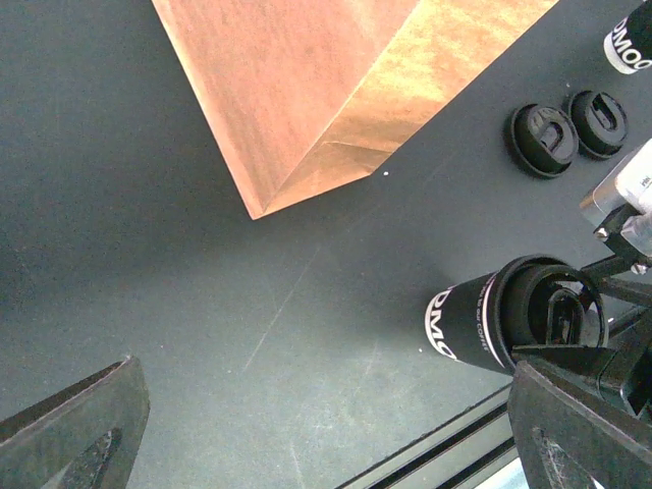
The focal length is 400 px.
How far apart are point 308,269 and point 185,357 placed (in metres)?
0.115

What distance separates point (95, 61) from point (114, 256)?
0.157 meters

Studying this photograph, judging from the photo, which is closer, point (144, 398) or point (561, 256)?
point (144, 398)

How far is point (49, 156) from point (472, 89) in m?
0.399

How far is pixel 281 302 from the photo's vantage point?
0.319 meters

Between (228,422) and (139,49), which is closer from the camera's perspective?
(228,422)

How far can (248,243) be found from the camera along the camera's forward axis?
32.0 cm

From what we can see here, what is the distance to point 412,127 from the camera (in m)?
0.278

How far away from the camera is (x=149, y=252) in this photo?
29.6cm

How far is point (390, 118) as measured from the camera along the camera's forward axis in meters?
0.251

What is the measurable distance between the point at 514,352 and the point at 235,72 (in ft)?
0.831

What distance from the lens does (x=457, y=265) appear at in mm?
378

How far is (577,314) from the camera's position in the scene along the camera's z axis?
0.846ft

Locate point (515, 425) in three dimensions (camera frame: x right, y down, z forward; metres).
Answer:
(0.044, 0.042, 0.093)

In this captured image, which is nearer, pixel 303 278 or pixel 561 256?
pixel 303 278

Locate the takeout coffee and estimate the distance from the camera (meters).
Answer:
(480, 324), 0.268 meters

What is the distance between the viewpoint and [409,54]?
0.181 metres

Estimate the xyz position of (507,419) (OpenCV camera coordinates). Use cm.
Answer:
(16.5, 15.7, 36.2)
